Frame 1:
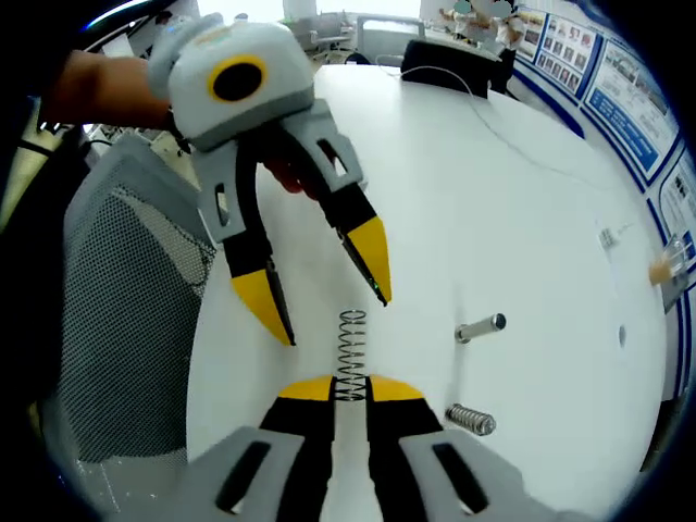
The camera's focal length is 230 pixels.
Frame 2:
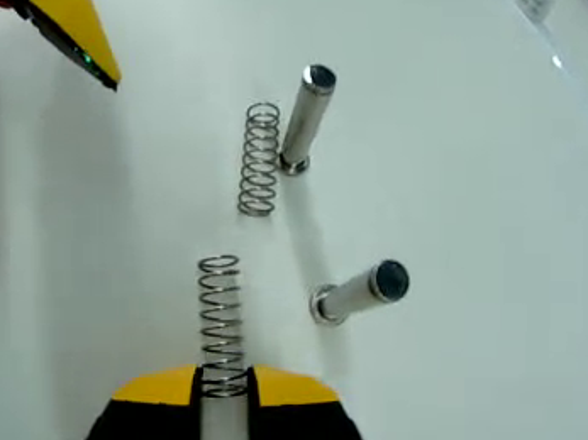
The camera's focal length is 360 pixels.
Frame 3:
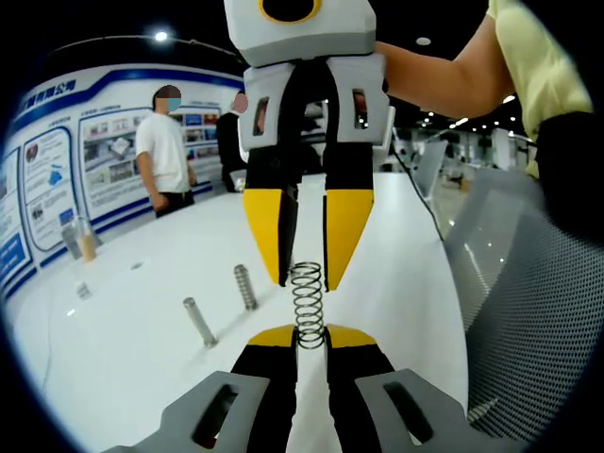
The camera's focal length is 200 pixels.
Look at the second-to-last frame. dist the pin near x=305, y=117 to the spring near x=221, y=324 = 85 mm
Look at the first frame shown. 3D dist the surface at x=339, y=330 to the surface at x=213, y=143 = 162 mm
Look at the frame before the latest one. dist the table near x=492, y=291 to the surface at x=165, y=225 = 164 mm
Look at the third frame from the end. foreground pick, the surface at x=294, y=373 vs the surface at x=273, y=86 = the surface at x=273, y=86
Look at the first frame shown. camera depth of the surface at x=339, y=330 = 181 mm
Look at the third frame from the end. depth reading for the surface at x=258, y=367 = 168 mm
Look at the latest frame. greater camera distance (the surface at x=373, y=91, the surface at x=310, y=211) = the surface at x=310, y=211
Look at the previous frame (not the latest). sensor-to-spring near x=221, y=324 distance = 134 mm
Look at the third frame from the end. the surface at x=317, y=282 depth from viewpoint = 198 mm
